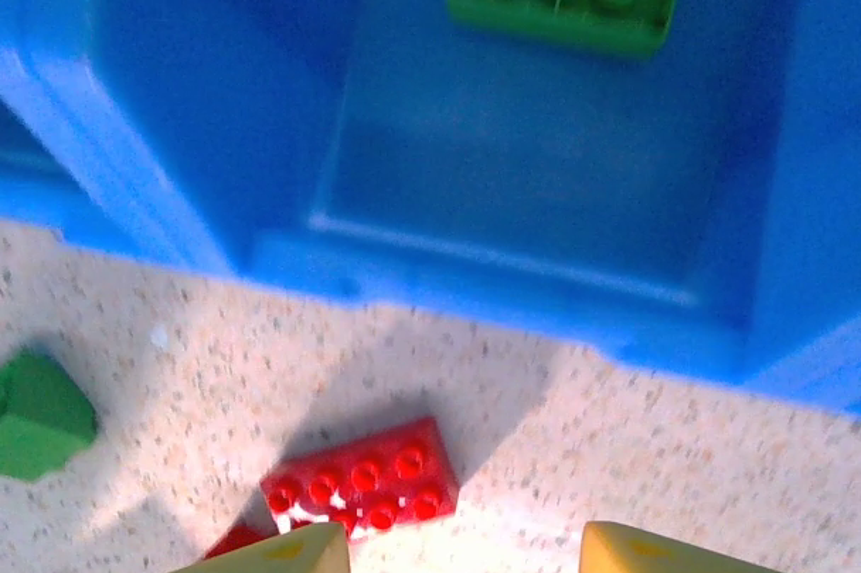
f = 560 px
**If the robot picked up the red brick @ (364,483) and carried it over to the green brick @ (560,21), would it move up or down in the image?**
Up

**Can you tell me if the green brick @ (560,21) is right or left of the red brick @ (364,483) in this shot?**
Right

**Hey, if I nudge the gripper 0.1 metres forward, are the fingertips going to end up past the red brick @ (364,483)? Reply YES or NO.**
YES

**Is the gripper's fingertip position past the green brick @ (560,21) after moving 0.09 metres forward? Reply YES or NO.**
NO

